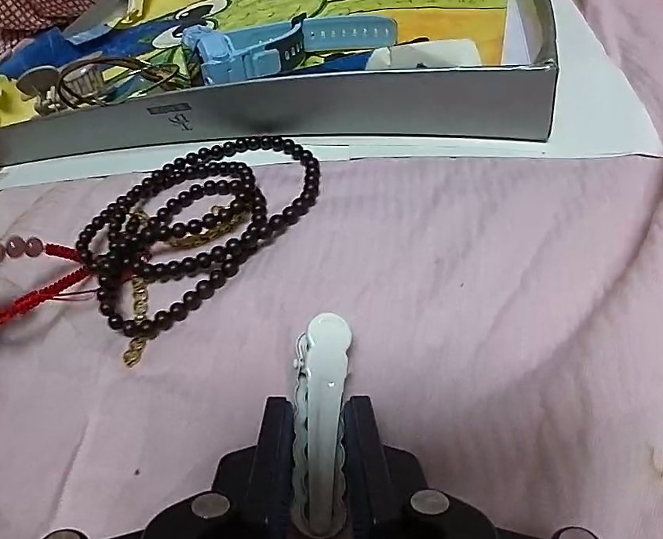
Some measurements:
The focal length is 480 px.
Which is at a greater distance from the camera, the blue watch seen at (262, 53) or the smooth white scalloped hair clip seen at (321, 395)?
The blue watch.
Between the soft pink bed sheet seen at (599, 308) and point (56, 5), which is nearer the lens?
The soft pink bed sheet seen at (599, 308).
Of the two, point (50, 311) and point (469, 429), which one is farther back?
Point (50, 311).
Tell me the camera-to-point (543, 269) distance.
5.4 inches.
